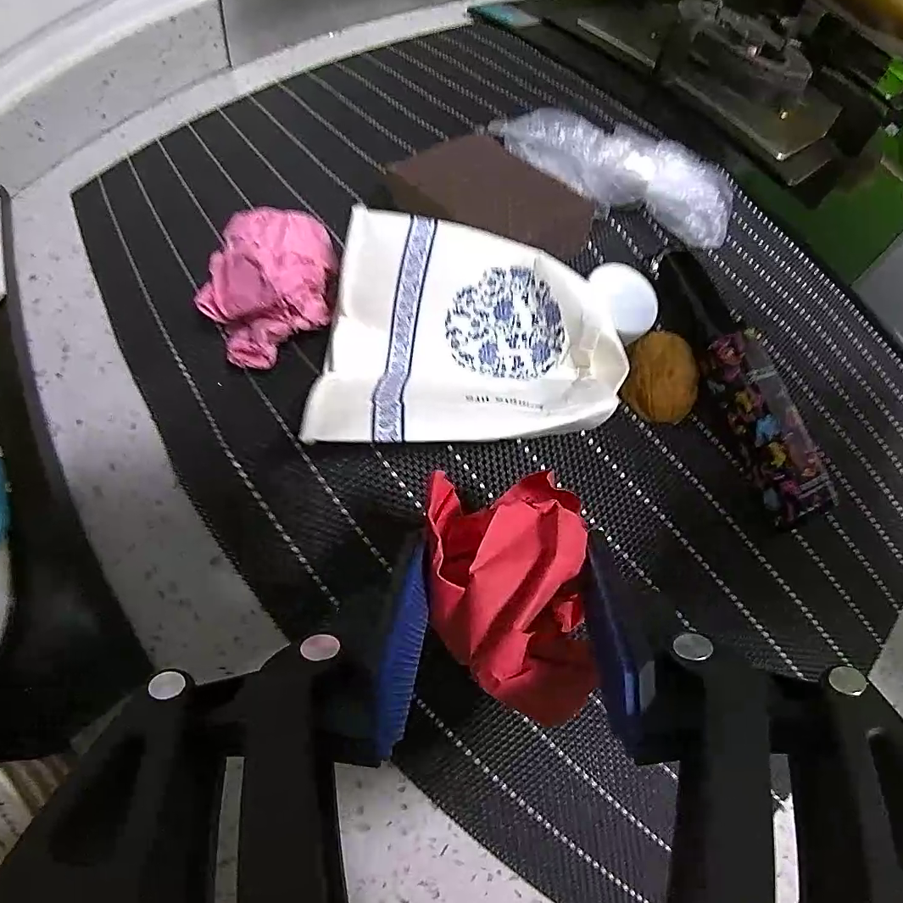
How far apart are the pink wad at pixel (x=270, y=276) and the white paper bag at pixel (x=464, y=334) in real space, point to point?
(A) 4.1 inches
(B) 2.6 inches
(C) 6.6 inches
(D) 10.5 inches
(B)
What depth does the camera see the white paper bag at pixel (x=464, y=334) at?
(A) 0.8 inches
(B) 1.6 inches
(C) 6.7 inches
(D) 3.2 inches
(C)
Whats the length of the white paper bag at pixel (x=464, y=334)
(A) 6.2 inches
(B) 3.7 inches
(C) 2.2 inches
(B)
